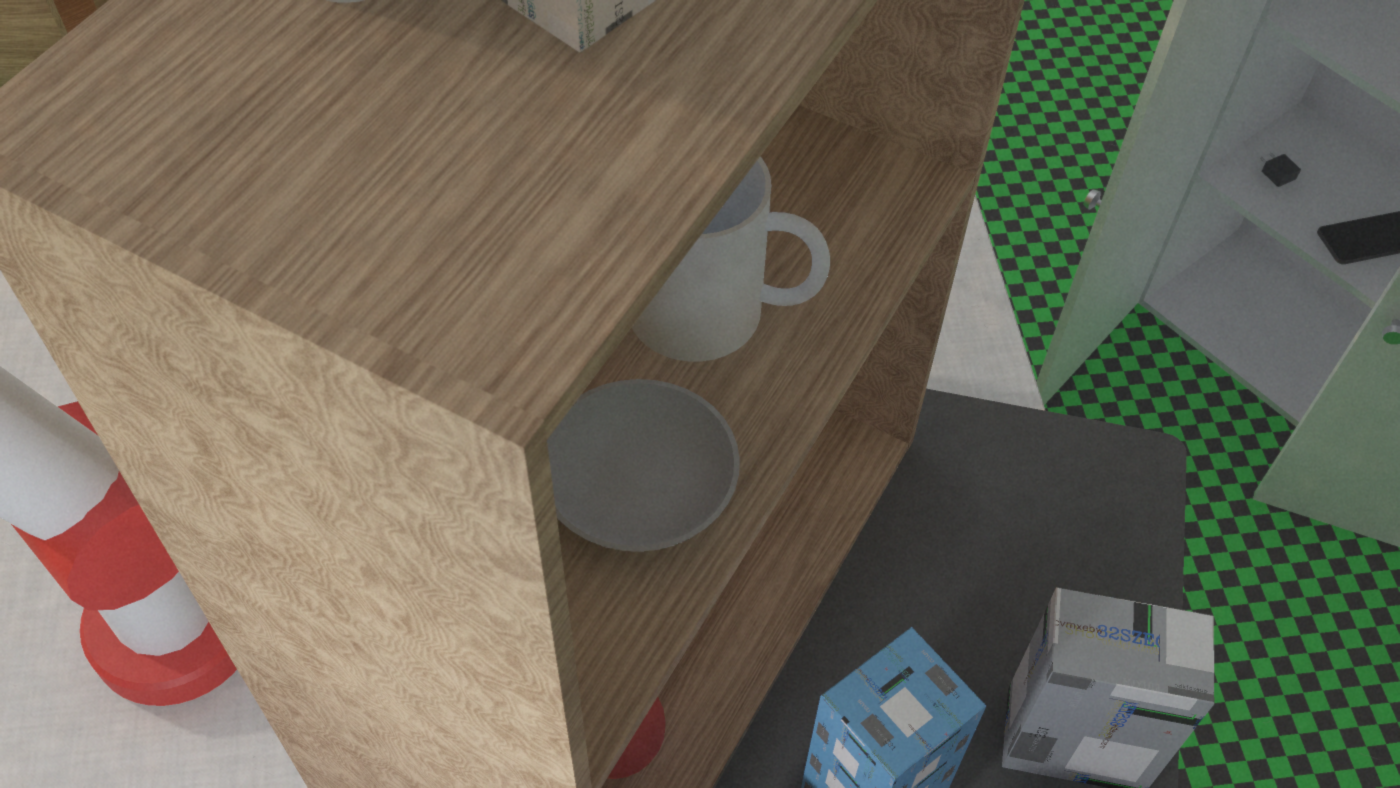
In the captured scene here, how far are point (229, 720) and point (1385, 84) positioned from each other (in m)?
1.58

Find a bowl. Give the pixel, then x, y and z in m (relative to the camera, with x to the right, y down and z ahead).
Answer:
(641, 465), at (-0.032, 0.039, 0.777)

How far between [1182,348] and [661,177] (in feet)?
6.62

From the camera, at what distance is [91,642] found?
1.03 m

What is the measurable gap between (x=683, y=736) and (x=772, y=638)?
0.335 feet

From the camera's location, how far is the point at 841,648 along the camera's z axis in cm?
107.5

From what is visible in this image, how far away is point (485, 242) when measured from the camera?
0.46 m

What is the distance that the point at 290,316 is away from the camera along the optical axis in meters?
0.44

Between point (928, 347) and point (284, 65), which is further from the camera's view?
point (928, 347)

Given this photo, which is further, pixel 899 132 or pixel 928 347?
pixel 928 347

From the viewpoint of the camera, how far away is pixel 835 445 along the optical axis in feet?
3.83

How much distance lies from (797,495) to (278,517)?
62.0 centimetres

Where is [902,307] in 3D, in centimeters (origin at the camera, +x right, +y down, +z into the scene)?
(14.9, -6.4, 104.7)

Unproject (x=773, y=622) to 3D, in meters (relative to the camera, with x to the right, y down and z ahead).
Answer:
(0.056, 0.173, 1.075)

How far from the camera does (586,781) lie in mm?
653

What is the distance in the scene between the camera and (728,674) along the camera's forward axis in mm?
1050

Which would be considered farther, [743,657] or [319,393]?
[743,657]

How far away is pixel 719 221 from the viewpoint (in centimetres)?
83.4
